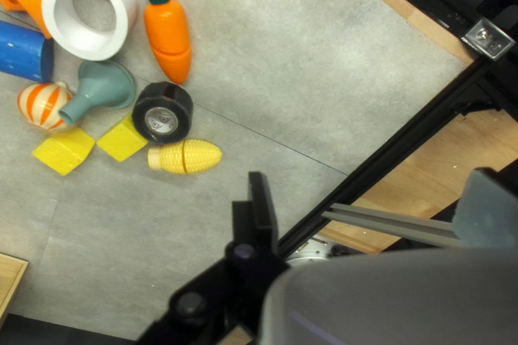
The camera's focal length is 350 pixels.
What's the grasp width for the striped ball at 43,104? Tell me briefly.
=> Around 3.7 cm, I'd say.
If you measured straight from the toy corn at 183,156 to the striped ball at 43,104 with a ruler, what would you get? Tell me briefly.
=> Close to 13.6 cm.
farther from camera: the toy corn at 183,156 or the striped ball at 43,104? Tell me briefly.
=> That's the toy corn.
